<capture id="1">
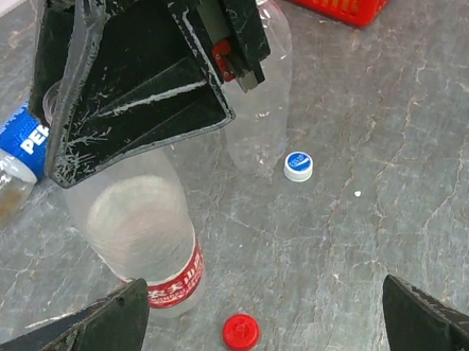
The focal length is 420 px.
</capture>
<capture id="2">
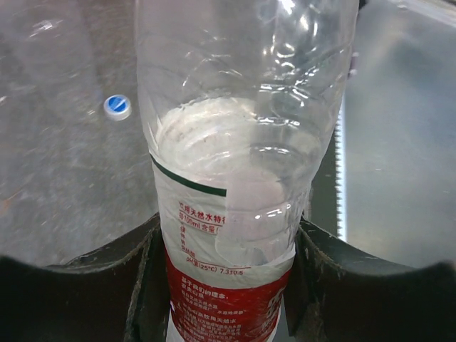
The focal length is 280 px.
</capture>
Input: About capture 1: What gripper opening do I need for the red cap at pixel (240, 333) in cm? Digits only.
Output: 3.3
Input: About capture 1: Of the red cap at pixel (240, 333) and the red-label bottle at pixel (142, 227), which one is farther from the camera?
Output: red cap
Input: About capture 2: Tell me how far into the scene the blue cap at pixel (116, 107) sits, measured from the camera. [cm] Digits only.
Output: 36.3
